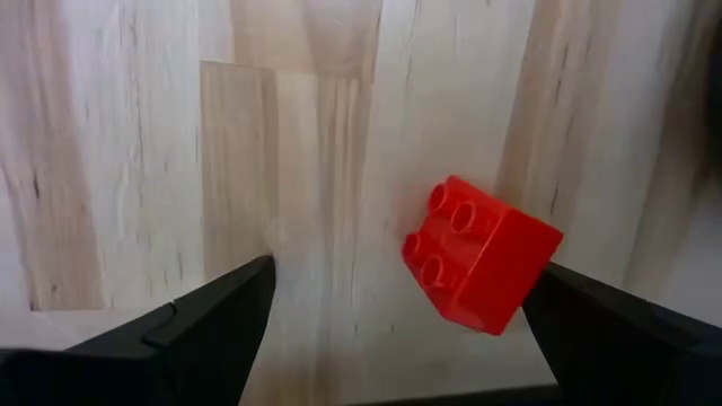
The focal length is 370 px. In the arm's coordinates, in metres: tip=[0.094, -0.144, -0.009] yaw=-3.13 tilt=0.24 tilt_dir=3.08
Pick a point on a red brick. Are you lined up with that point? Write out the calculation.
Red brick: pixel (480, 268)
Spot straight below the gripper: (398, 270)
Gap right in the image ≈ 0.008 m
Gap up in the image ≈ 0.016 m
Image right, in the arm's axes = (cos(yaw), sin(yaw)) = (cos(-3.13), sin(-3.13)) = (-1.000, -0.012)
Image up, in the arm's axes = (-sin(yaw), cos(yaw)) = (0.012, -1.000)
Move = gap right × image right + gap up × image up = 0.008 × (-1.000, -0.012) + 0.016 × (0.012, -1.000) = (-0.008, -0.016) m
Target = tip + move = (0.094, -0.144) + (-0.008, -0.016) = (0.086, -0.160) m
Distance to move = √((-0.008)² + (-0.016)²) = 0.018 m
Lined up (within 0.02 m)? 0.018 < 0.02, so yes
